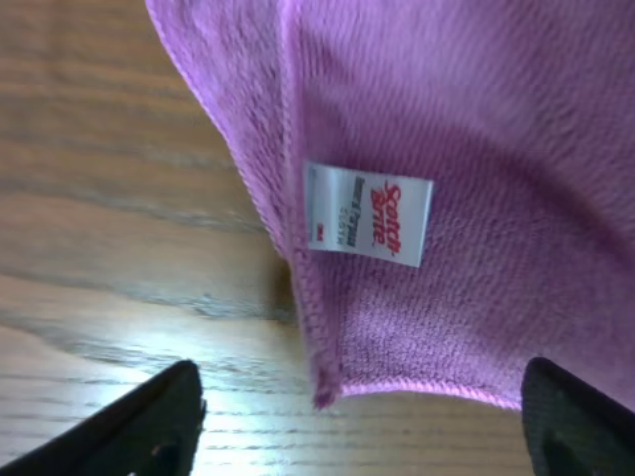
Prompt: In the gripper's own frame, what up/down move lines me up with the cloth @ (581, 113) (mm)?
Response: 54 up

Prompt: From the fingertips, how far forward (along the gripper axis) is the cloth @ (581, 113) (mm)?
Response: 45

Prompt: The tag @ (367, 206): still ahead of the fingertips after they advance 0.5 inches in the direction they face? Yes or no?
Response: Yes

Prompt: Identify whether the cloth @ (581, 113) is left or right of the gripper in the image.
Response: right

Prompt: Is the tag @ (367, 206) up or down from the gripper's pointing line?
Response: up

